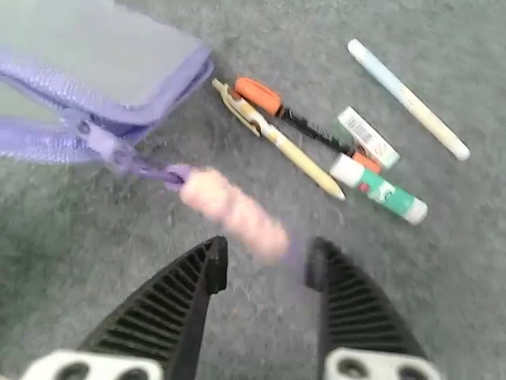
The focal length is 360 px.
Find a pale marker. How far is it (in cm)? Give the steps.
Position in the image: (407, 100)
Edges: (348, 41), (467, 157)
Apparent size = √((467 − 348)² + (157 − 41)²) = 166 px
True size ≈ 14.4 cm
Distance from the camera = focal length × true size ÷ apparent size = 360 × 14.4 ÷ 166 = 31.2 cm
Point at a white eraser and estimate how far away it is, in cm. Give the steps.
Position in the image: (366, 136)
Edges: (343, 112), (392, 164)
Apparent size = √((392 − 343)² + (164 − 112)²) = 71 px
True size ≈ 5.9 cm
Distance from the camera = focal length × true size ÷ apparent size = 360 × 5.9 ÷ 71 = 29.9 cm
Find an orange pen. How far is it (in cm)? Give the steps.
Position in the image: (273, 104)
Edges: (237, 80), (378, 171)
Apparent size = √((378 − 237)² + (171 − 80)²) = 168 px
True size ≈ 13.9 cm
Distance from the camera = focal length × true size ÷ apparent size = 360 × 13.9 ÷ 168 = 29.8 cm
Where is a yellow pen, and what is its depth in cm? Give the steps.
Position in the image: (288, 154)
Edges: (211, 83), (343, 200)
Apparent size = √((343 − 211)² + (200 − 83)²) = 176 px
True size ≈ 14.6 cm
Distance from the camera = focal length × true size ÷ apparent size = 360 × 14.6 ÷ 176 = 29.9 cm
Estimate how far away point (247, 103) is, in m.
0.293
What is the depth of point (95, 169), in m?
0.279
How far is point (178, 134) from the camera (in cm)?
29.1
